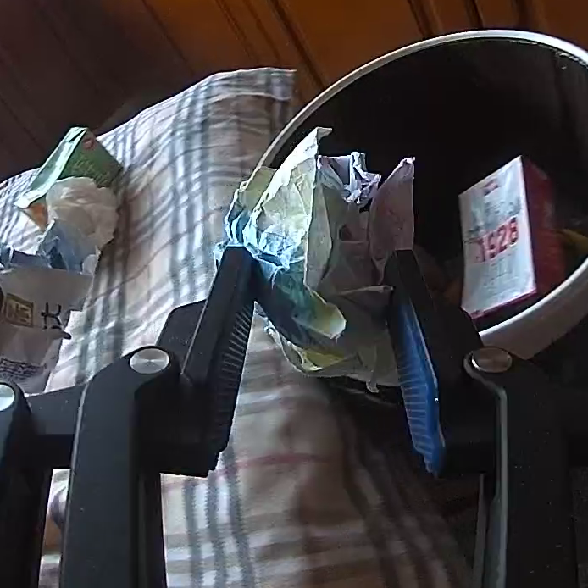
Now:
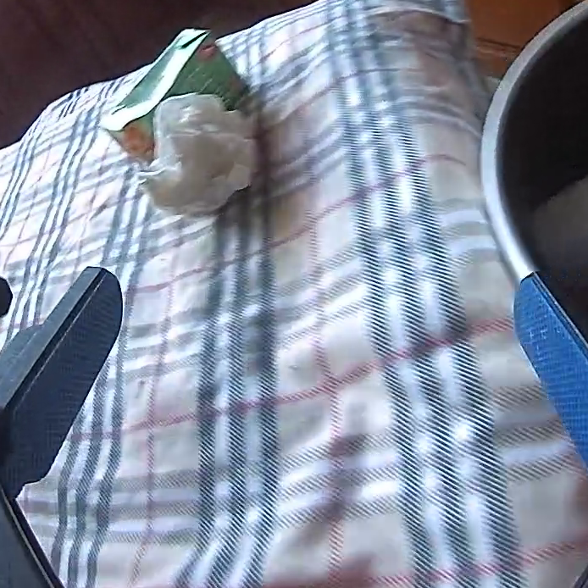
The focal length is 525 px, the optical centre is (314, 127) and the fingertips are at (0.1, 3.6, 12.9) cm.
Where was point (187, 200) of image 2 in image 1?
[69, 255]
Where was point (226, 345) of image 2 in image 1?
[93, 348]
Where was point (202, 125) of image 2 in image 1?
[76, 200]
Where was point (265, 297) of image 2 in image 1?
[119, 315]
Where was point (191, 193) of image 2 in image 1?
[71, 250]
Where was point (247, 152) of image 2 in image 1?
[108, 217]
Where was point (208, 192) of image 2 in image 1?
[83, 248]
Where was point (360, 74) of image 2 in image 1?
[187, 153]
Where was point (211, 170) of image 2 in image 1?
[84, 232]
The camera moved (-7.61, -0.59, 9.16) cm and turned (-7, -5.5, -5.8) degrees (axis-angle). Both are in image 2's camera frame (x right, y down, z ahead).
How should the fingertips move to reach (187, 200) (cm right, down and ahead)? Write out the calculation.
Match in image 1: (69, 255)
Lens distortion: too large to triangulate
Depth by eye ≈ 24.4 cm
Right of the camera ≈ -6.1 cm
Down from the camera ≈ 3.5 cm
From the fingertips = (right, down, depth) - fingertips = (-6.1, 3.5, 24.4) - (0.1, 3.6, 12.9) = (-6.2, -0.1, 11.5) cm
Would the fingertips close on that exact spot? no
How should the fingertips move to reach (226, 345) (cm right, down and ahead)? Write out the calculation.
Match in image 1: (93, 348)
Lens distortion: too large to triangulate
Depth by eye ≈ 19.8 cm
Right of the camera ≈ -3.6 cm
Down from the camera ≈ 8.9 cm
From the fingertips = (right, down, depth) - fingertips = (-3.6, 8.9, 19.8) - (0.1, 3.6, 12.9) = (-3.7, 5.3, 6.9) cm
Would the fingertips close on that exact spot? no
